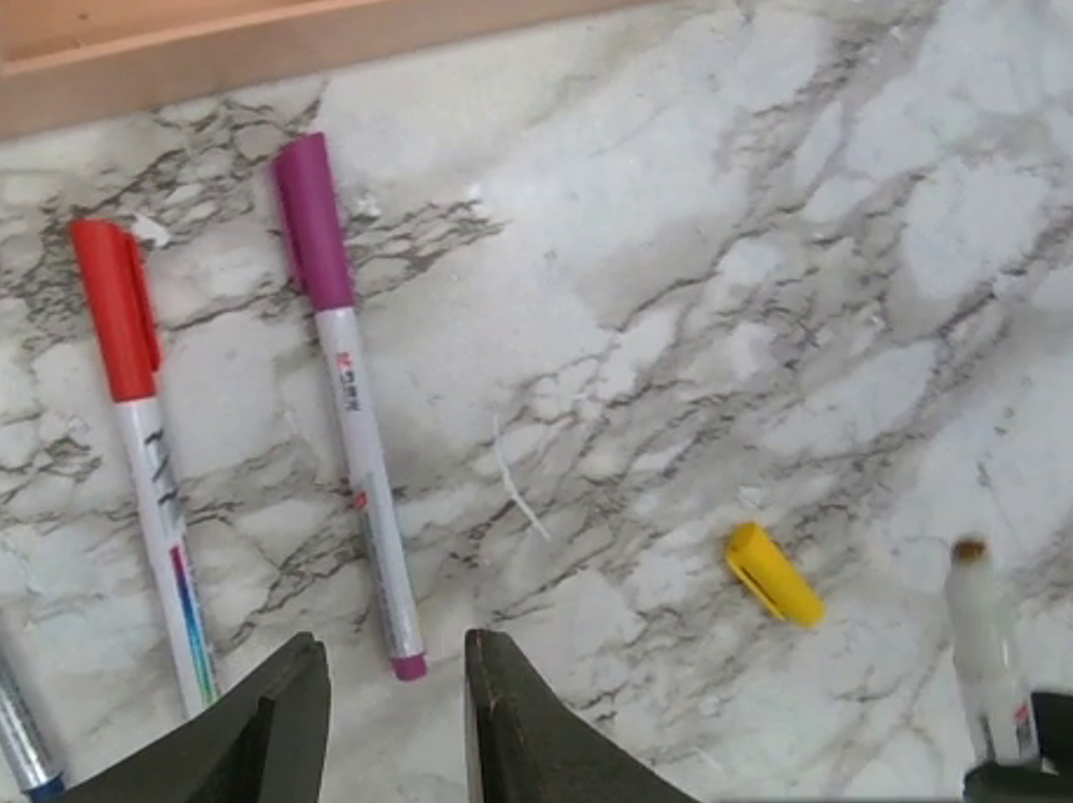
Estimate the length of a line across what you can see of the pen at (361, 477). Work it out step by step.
Actual span ≈ 13.8 cm
Edge pixels: (296, 142), (401, 679)
Span in pixels = √((401 − 296)² + (679 − 142)²) = 547 px
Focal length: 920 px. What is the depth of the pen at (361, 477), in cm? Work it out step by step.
Distance = focal length × actual span ÷ span in pixels = 920 × 13.8 ÷ 547 = 23.2 cm
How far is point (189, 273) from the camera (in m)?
0.225
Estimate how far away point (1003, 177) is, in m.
0.307
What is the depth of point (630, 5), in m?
0.254
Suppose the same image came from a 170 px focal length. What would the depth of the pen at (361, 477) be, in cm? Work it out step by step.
Distance = focal length × actual span ÷ span in pixels = 170 × 13.8 ÷ 547 = 4.3 cm
